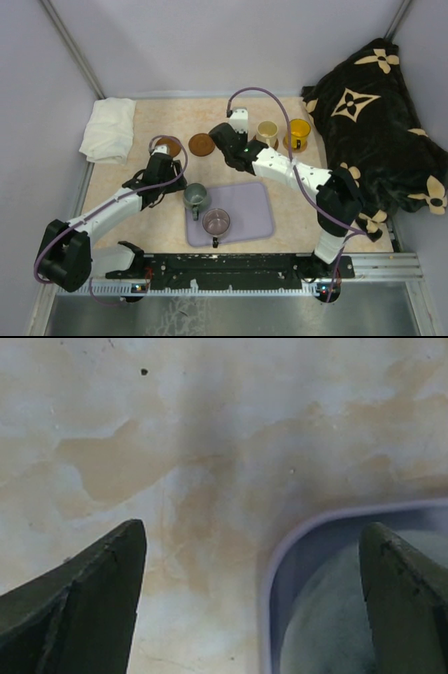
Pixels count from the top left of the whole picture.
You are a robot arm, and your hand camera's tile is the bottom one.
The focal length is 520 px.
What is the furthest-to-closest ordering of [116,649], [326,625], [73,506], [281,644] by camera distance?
[281,644], [73,506], [326,625], [116,649]

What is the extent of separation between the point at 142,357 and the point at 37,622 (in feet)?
0.420

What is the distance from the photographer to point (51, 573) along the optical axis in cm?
10.9

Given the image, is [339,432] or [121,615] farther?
[339,432]

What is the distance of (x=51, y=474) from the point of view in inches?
7.58

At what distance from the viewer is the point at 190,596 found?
0.212 m

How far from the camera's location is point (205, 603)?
8.40 inches

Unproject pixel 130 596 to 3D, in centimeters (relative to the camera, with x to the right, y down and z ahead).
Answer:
(-2.4, 2.3, 13.6)

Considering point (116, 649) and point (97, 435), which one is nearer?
point (116, 649)

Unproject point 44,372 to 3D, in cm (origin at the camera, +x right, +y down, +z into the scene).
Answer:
(-6.3, -4.8, 18.4)

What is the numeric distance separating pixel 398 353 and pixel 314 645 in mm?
119

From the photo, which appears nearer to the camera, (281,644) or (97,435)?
(97,435)

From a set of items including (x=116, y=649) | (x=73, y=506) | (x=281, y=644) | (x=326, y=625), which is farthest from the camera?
(x=281, y=644)

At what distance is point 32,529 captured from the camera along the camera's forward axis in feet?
0.642

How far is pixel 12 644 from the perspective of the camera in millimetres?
74

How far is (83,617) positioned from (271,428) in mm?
122

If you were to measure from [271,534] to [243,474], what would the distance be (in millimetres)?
27

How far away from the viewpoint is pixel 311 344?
19.7 centimetres

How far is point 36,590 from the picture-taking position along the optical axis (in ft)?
0.326

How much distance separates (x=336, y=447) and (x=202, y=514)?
6.0cm

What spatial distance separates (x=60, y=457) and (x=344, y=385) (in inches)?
4.42

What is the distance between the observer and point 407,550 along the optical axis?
0.118m

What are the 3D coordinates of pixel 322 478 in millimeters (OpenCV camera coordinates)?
(40, -11, 210)
